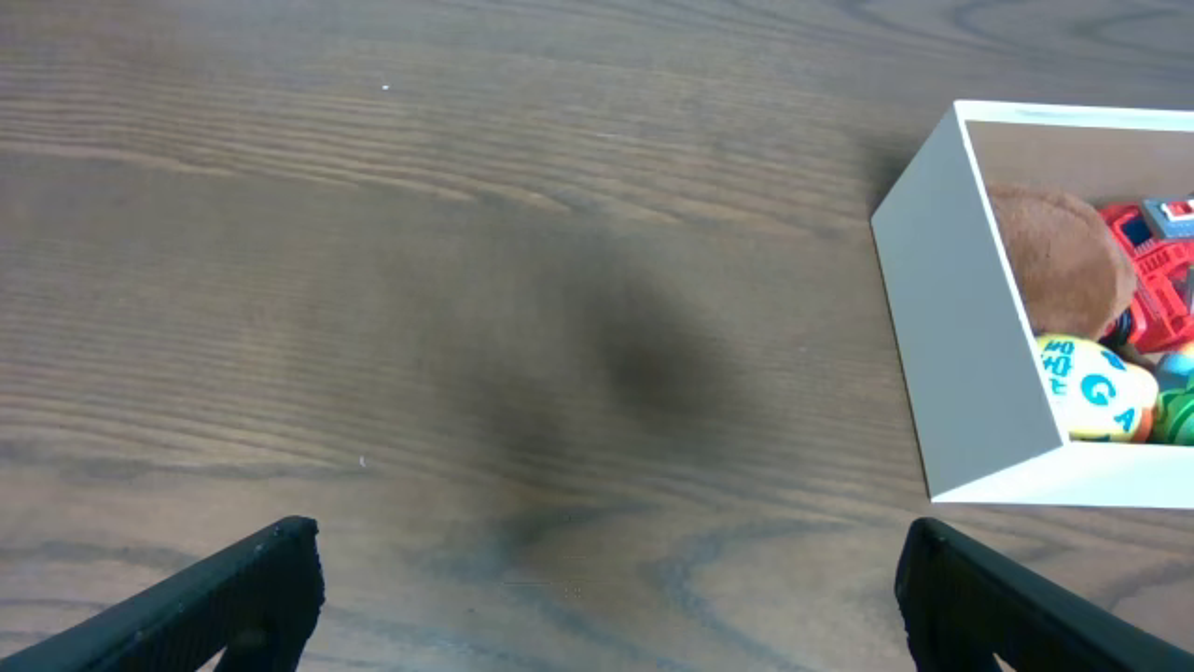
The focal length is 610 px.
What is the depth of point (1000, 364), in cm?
26.9
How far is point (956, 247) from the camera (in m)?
0.305
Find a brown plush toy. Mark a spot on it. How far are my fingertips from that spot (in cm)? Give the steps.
Where the fingertips would meet: pixel (596, 550), depth ≈ 9.5 cm
Brown plush toy: pixel (1071, 264), depth ≈ 29.0 cm
Ahead = object depth - fingertip depth = 29.0 - 9.5 = 19.5 cm
Right of the fingertips ≈ 22.8 cm
Down from the fingertips ≈ -6.9 cm
Distance = √(ahead² + right² + down²) = √(19.5² + 22.8² + (-6.9)²) = 30.8 cm
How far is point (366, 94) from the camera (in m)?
0.432
